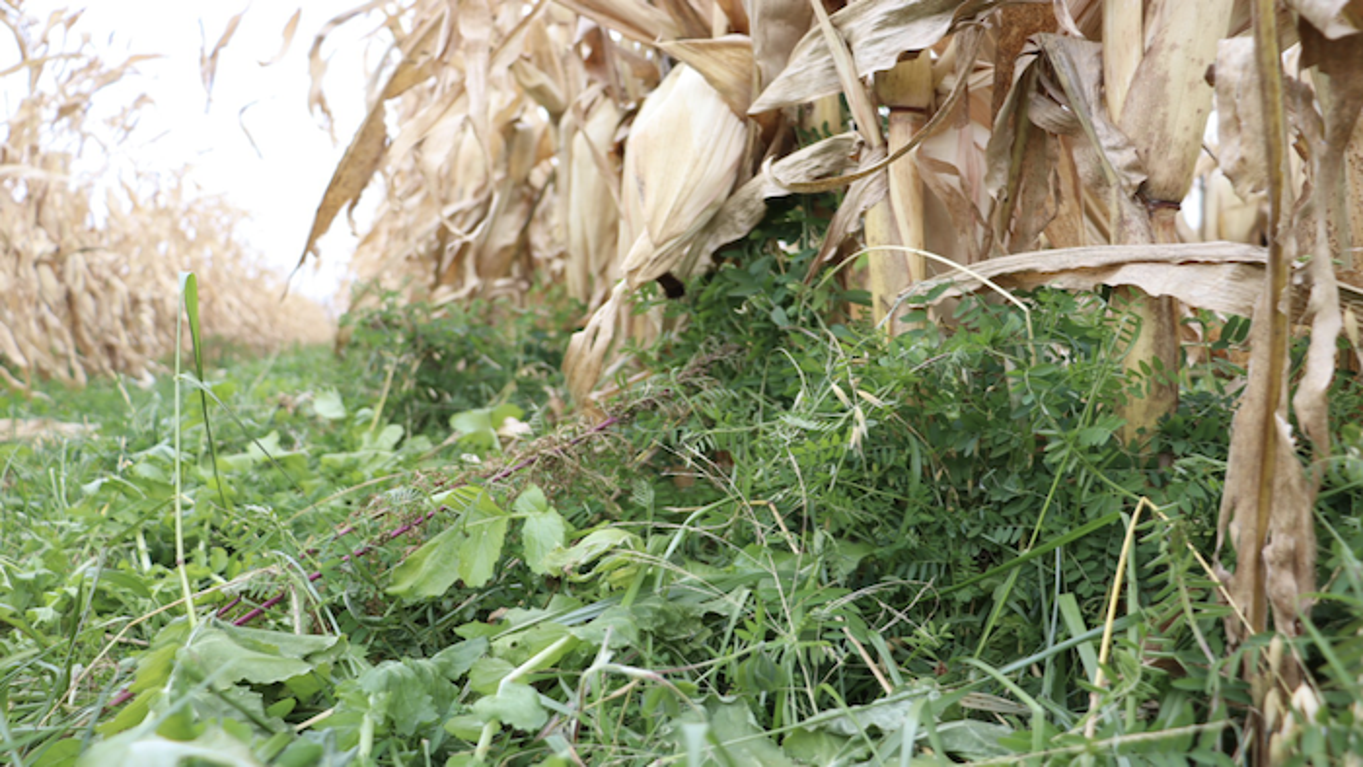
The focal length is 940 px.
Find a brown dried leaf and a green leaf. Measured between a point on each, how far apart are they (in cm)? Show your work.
Brown dried leaf: at (1128, 269), depth: about 61.9 cm
Green leaf: at (240, 660), depth: about 56.0 cm
Offset in the image plane: about 60.5 cm
Depth offset = 61.9 - 56.0 = 5.9 cm
Total distance = sqrt(offset in the image plane^2 + depth offset^2) = sqrt(60.5^2 + 5.9^2) = 60.8 cm
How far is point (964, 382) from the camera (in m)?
0.65
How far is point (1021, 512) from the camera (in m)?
0.62
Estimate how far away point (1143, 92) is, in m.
0.65
